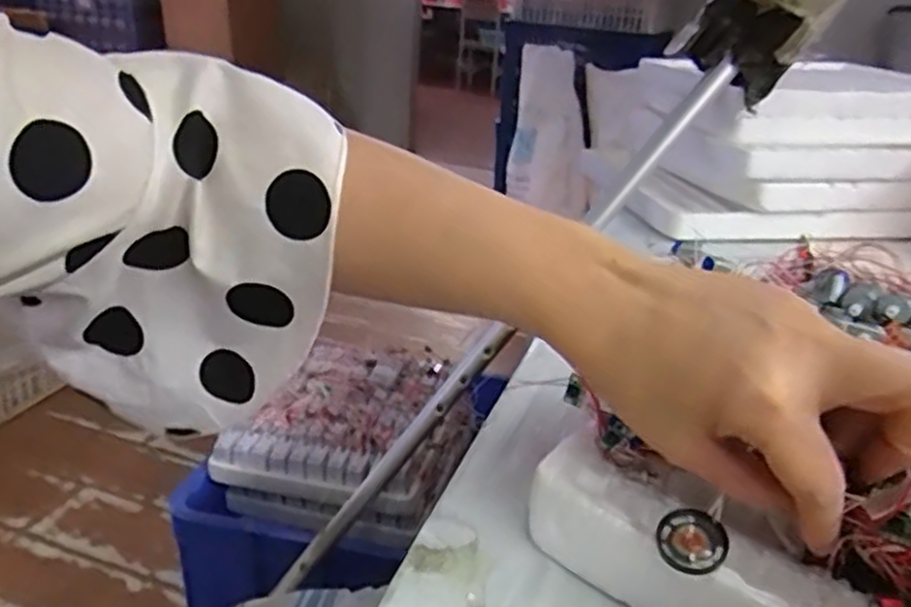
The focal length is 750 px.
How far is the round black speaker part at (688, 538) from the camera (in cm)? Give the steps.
Edge pixels: (655, 541), (729, 541)
Real span ≈ 2.8 cm
Apparent span = 729 − 655 = 74 px
Distance from the camera = focal length × real span / apparent span = 750 × 2.8 / 74 = 28.4 cm
